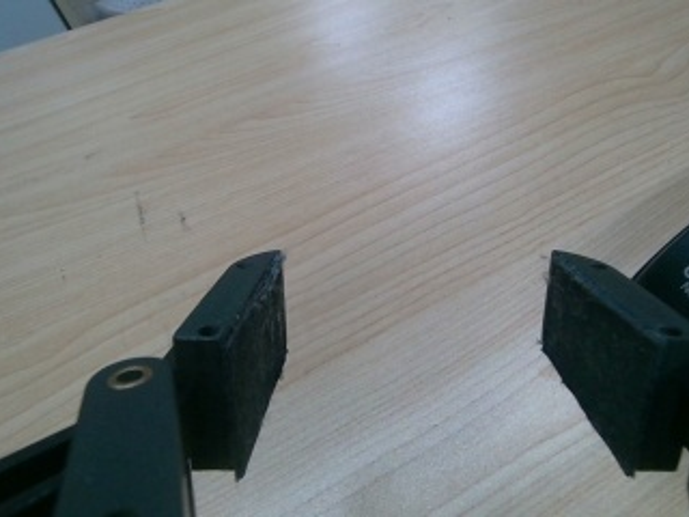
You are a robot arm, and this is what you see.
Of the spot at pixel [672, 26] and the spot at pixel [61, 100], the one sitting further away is the spot at pixel [61, 100].
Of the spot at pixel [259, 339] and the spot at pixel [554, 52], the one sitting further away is the spot at pixel [554, 52].
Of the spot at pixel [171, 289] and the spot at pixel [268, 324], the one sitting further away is the spot at pixel [171, 289].
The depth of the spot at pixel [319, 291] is 21.2 centimeters.
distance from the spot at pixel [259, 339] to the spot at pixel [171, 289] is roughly 15.4 centimeters
